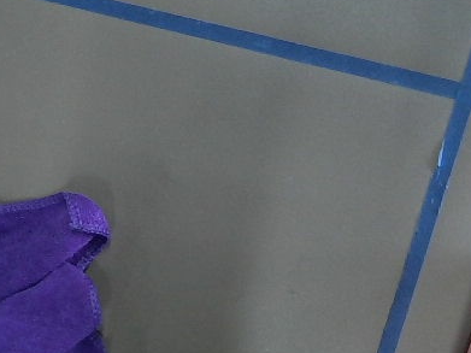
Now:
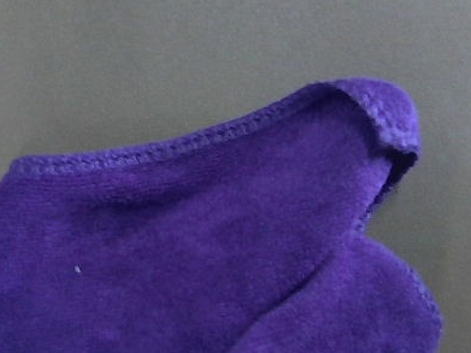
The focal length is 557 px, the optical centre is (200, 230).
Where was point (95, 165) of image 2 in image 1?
out of view
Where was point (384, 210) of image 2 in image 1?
[102, 256]
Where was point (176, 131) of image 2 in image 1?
[10, 200]
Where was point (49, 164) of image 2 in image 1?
out of view
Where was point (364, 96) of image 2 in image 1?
[71, 205]
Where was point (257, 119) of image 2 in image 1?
[37, 204]
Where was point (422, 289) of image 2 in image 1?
[92, 297]
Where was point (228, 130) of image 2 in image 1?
[24, 206]
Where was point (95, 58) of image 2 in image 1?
out of view
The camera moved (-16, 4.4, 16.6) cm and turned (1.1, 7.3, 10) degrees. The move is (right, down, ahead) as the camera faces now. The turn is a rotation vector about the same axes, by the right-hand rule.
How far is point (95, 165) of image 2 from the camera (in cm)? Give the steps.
Same point in image 1: out of view, so can't triangulate
Depth by eye ≈ 16.0 cm
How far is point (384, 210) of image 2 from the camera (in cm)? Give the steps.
Same point in image 1: (102, 256)
Lens distortion: small
With the camera's turn undone = (102, 256) rotated by (-1.1, -7.3, -10) degrees = (34, 291)
Disparity in x = 34 − 384 = -350 px
Pixels from centre = 34 − 200 = -166 px
Depth = (focal length × move right − pixels from centre × move ahead) / disparity = (557 × (-16) − (-166) × 16.6) / (-350) = (-8912 − (-2755.6)) / (-350) = -6156.4 / (-350) = 17.6 cm
